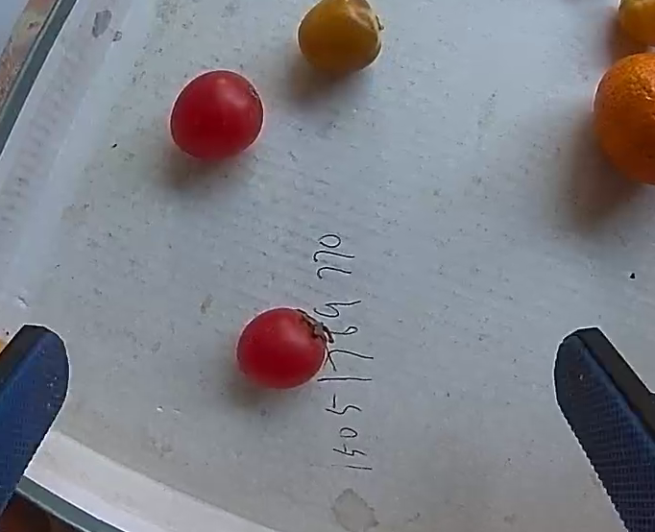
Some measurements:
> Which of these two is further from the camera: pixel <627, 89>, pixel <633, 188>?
pixel <633, 188>
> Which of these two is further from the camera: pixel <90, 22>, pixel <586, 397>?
pixel <90, 22>
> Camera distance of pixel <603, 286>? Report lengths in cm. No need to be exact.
16
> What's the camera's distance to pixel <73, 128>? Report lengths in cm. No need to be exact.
16
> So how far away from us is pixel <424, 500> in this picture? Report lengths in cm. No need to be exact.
15
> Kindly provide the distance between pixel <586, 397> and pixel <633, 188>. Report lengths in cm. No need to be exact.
8
